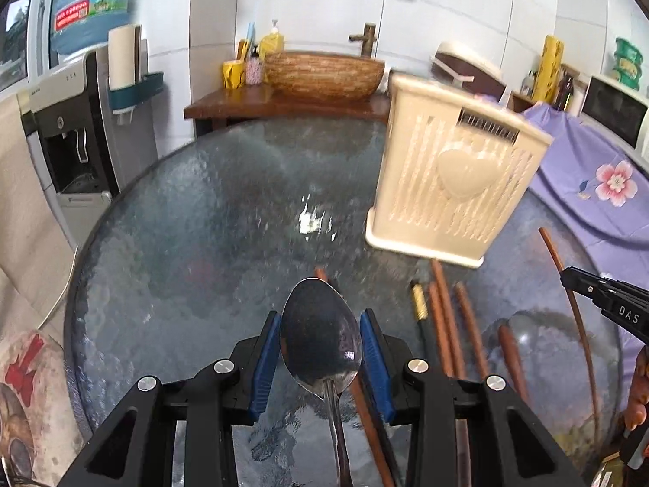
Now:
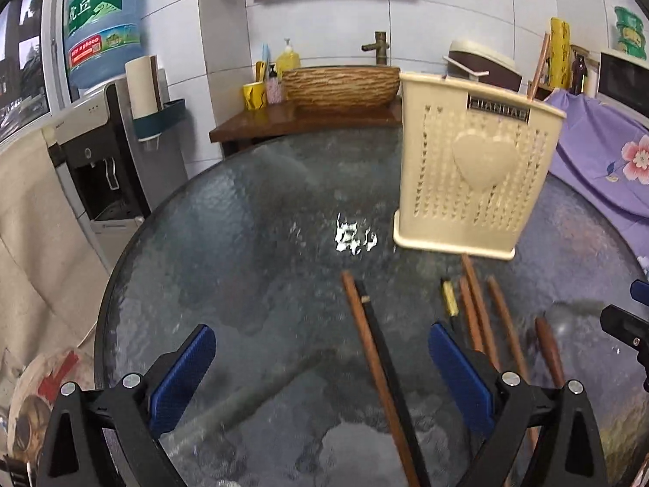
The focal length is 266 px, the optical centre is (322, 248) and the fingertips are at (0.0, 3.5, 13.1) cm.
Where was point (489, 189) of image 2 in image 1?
[467, 200]
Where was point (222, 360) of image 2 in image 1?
[191, 353]
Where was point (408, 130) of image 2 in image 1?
[395, 136]
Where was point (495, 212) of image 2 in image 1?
[469, 221]
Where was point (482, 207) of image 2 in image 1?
[457, 216]
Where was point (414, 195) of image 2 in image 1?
[393, 198]
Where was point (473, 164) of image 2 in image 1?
[454, 176]
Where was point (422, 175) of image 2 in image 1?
[403, 180]
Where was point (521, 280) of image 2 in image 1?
[487, 288]
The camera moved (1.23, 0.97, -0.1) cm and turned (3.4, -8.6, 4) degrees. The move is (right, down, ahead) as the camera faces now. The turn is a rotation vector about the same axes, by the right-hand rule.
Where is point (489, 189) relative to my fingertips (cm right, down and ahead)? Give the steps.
In image 1: (467, 200)
Lens distortion: too large to triangulate
Estimated depth ~ 18.5 cm
Right of the camera ~ 13.8 cm
Down from the camera ~ -4.9 cm
Offset = (right, down, depth) - fingertips = (13.8, -4.9, 18.5) - (0.0, 3.5, 13.1) = (13.8, -8.4, 5.4) cm
Is that point where the fingertips would close? no
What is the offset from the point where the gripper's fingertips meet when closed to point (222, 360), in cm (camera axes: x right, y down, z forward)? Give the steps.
In image 1: (191, 353)
Lens distortion: too large to triangulate
Estimated depth ~ 16.9 cm
Right of the camera ~ -7.2 cm
Down from the camera ~ 8.0 cm
Offset = (right, down, depth) - fingertips = (-7.2, 8.0, 16.9) - (0.0, 3.5, 13.1) = (-7.2, 4.5, 3.8) cm
Is that point where the fingertips would close? no
